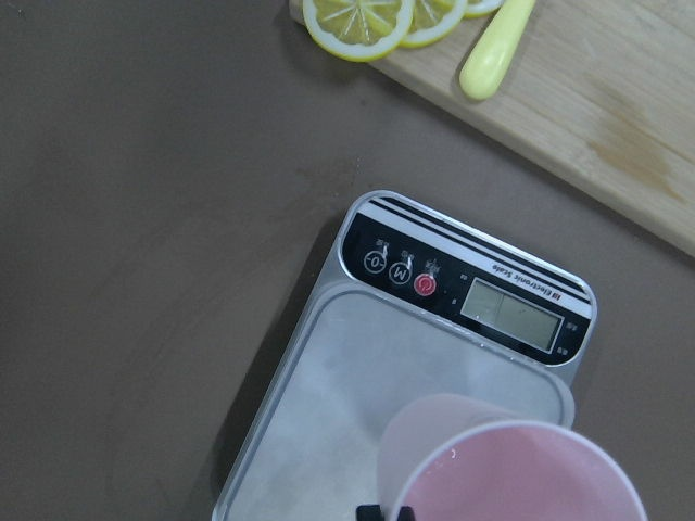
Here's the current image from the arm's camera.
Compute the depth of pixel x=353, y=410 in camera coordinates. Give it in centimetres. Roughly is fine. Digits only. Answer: 24
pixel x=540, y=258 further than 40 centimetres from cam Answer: No.
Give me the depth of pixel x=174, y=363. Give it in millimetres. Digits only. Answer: 273
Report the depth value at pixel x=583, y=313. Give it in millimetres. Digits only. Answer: 275
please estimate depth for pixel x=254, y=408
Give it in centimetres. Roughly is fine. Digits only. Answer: 28
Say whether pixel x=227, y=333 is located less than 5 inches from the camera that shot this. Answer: No.
